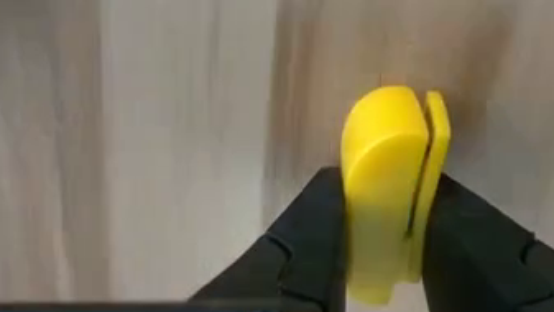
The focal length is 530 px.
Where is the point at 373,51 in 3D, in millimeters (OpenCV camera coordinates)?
(18, -20, 99)

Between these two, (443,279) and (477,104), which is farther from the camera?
(477,104)

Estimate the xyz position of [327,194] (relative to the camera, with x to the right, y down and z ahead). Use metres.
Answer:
(0.009, 0.007, 0.092)

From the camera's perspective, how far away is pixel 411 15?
9.5 centimetres

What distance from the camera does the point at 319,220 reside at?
8.1cm

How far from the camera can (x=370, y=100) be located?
0.098 m

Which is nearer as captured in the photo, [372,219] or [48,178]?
[372,219]

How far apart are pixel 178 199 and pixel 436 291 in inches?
2.25

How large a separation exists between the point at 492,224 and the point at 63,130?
83 millimetres

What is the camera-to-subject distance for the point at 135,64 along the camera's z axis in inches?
4.07

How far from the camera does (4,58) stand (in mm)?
105

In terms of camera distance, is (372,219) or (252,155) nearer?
(372,219)

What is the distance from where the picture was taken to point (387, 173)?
8.5 centimetres

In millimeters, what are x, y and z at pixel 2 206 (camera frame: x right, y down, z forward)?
(-58, 10, 120)

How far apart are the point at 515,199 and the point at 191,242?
0.233 ft

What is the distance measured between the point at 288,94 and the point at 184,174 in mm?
28

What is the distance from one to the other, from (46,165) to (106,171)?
0.039 ft

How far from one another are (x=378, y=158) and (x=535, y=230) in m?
0.053

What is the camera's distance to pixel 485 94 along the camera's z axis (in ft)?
0.330

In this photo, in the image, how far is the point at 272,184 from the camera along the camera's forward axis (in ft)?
0.371

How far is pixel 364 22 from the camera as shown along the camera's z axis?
96mm
